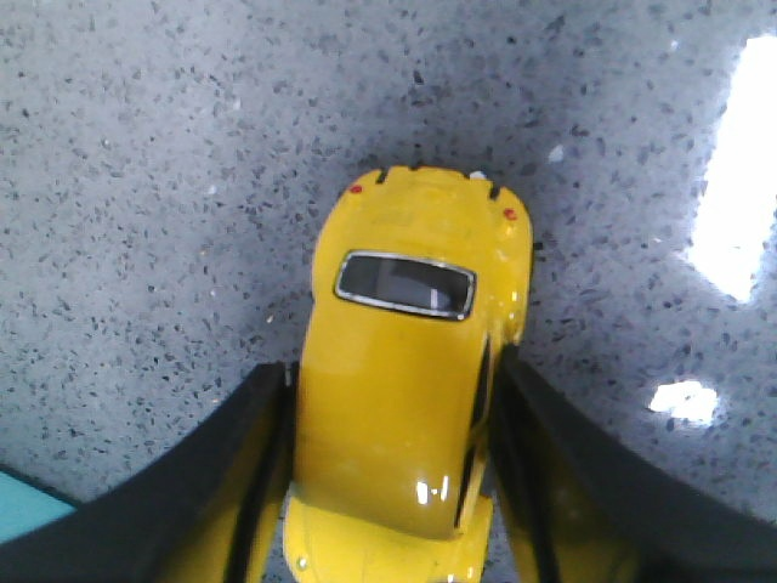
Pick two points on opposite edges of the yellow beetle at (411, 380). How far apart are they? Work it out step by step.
Physical size ≈ 3.6 cm
Opposite edges: (301, 366), (489, 390)
Size in pixels = sqrt((489 - 301)^2 + (390 - 366)^2) = 190 px
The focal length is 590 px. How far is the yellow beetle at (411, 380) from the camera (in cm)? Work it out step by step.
Distance from the camera = focal length * physical size / size in pixels = 590 * 3.6 / 190 = 11.2 cm
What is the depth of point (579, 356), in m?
0.135
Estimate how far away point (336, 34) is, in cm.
14.0
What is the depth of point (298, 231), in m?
0.153
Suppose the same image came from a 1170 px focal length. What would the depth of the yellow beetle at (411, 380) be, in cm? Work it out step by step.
Distance from the camera = focal length * physical size / size in pixels = 1170 * 3.6 / 190 = 22.2 cm
